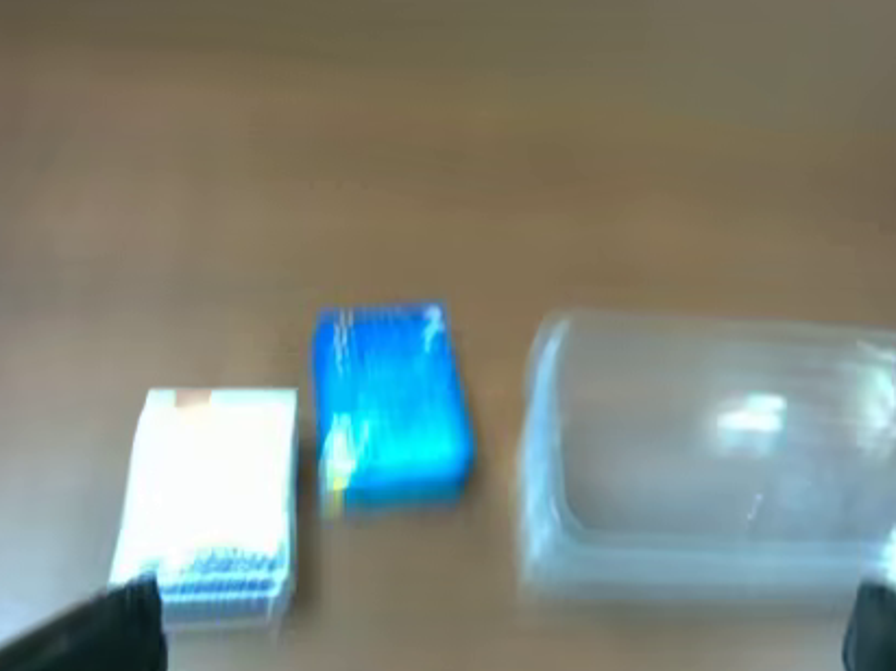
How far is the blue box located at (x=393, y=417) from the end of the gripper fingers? About 323 mm.
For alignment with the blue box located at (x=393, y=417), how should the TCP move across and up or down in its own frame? 68 mm left, 135 mm down.
